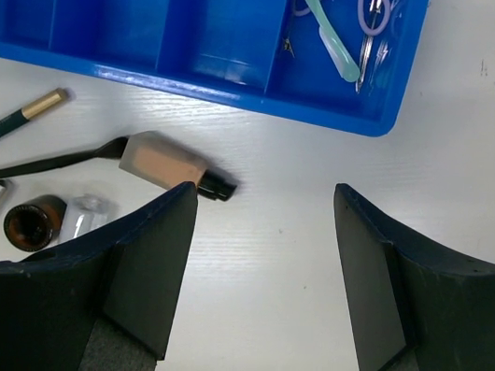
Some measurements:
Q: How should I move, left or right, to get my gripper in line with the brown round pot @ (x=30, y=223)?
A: left
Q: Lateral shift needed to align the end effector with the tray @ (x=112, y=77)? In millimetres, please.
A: left 108 mm
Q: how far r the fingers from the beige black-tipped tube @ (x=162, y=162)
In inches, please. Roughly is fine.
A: 7 in
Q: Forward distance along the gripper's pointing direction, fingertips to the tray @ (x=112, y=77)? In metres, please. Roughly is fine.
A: 0.11 m
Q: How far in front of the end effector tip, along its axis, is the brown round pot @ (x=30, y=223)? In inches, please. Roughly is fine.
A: 3 in
